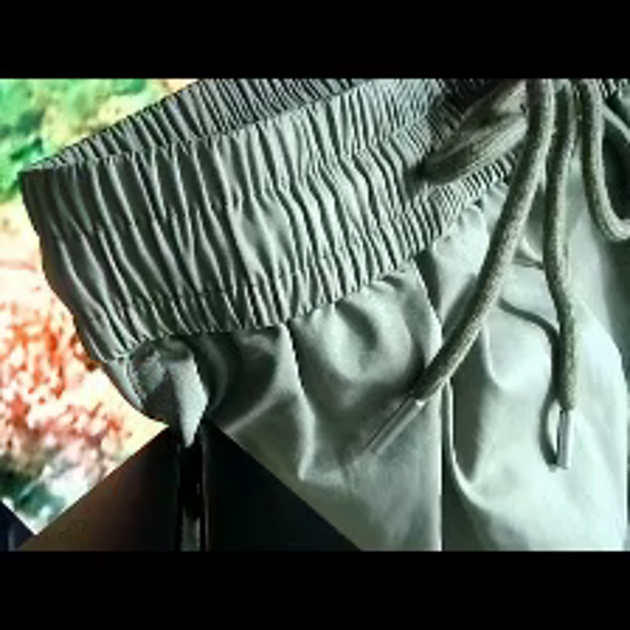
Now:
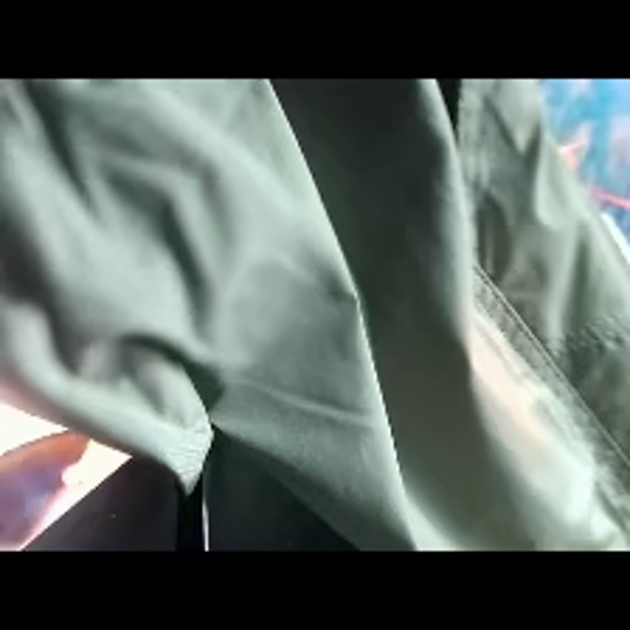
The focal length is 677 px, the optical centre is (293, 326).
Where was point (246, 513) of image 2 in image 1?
on the gripper
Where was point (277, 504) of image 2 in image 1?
on the gripper
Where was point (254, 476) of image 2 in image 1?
on the gripper
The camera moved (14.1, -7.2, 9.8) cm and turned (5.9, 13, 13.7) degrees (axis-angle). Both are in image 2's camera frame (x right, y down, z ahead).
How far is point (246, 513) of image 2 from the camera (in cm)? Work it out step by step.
Same point in image 1: it moves with the camera, so can't triangulate
Estimated depth ≈ 11.1 cm
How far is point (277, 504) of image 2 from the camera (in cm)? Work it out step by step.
Same point in image 1: it moves with the camera, so can't triangulate
Estimated depth ≈ 11.4 cm
